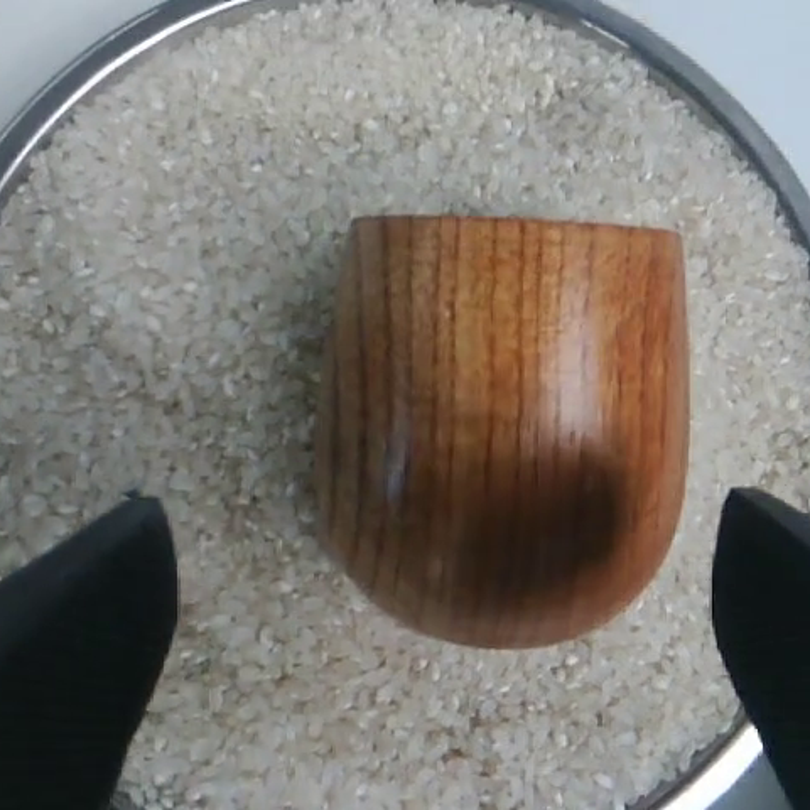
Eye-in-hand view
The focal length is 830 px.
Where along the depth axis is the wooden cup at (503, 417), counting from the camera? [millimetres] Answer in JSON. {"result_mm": 140}
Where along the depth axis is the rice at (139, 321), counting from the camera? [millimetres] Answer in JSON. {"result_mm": 195}
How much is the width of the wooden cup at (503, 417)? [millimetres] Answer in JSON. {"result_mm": 71}
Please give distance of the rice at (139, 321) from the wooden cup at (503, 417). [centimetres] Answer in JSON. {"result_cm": 9.9}
